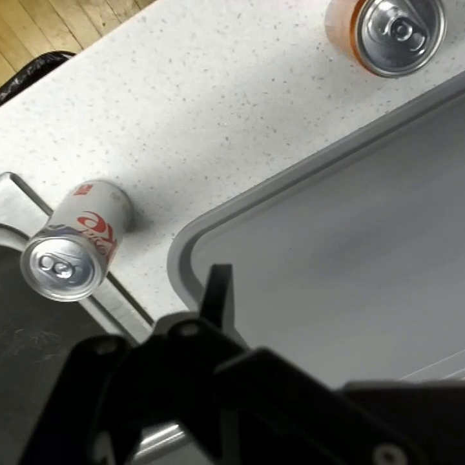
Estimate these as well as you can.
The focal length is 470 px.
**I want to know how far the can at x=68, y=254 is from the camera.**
32.4 centimeters

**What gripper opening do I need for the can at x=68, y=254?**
5.5 centimeters

